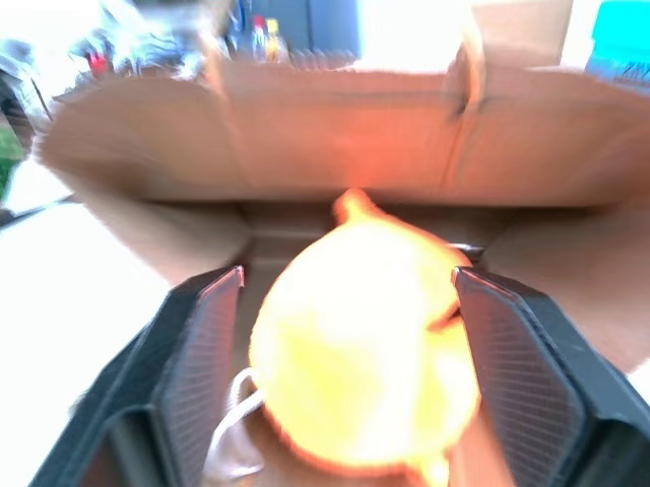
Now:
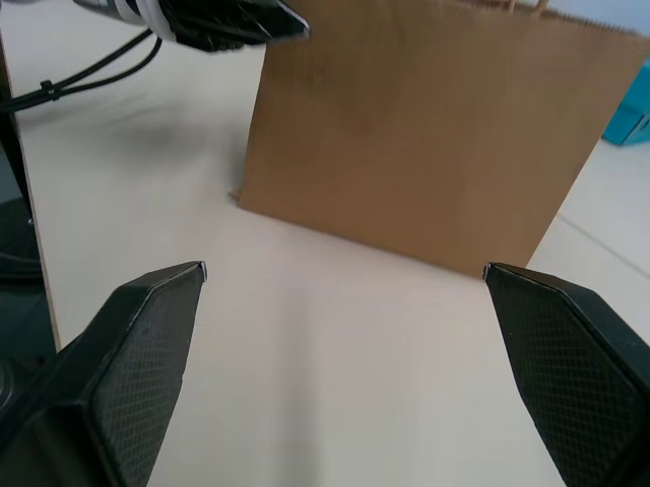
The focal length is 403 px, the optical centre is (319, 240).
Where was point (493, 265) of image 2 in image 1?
on the gripper
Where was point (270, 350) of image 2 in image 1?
out of view
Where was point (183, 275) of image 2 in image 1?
on the gripper
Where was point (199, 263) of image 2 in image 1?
on the gripper
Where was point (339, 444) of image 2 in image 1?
out of view
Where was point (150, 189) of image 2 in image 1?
hidden
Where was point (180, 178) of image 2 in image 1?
hidden
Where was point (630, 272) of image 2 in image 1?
out of view
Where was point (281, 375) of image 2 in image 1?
out of view
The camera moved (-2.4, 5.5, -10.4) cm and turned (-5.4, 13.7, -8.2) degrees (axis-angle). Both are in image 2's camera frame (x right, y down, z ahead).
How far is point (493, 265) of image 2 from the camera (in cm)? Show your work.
In image 1: it moves with the camera, so can't triangulate
Depth ≈ 10.0 cm
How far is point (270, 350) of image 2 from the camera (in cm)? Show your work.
In image 1: out of view, so can't triangulate
Depth ≈ 20.2 cm
